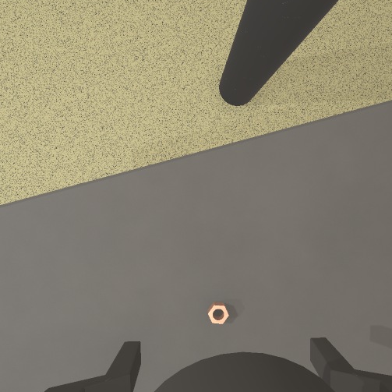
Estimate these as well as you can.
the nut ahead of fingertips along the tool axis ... 12 cm
